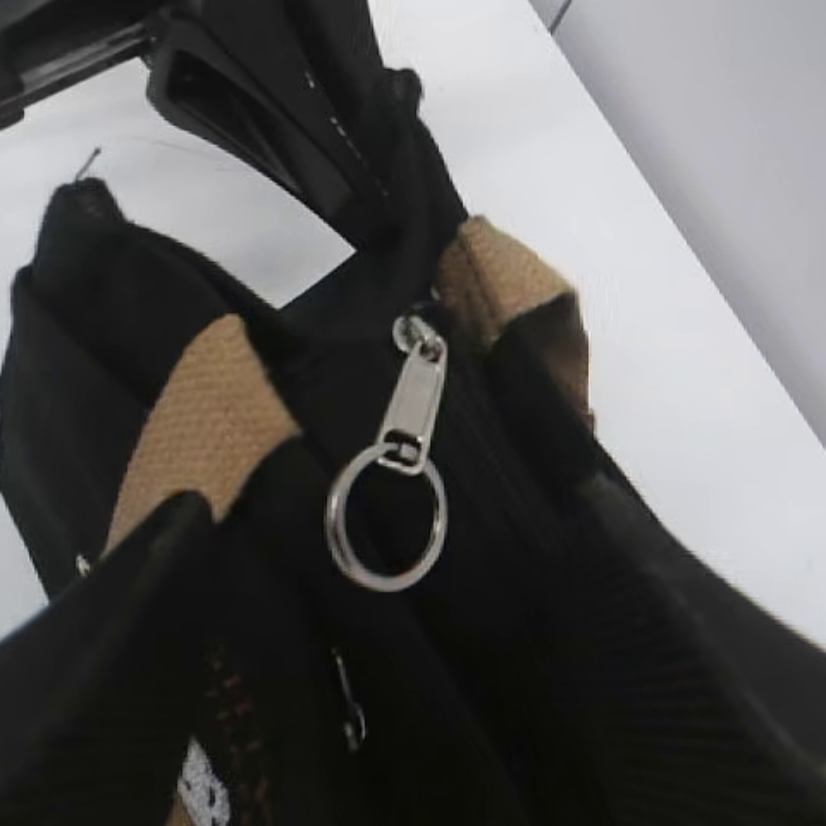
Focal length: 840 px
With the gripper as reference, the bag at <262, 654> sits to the left.
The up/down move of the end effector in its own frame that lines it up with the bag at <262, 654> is 1.0 inches down.
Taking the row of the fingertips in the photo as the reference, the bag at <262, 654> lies below it.
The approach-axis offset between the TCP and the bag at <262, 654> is 0.3 inches.
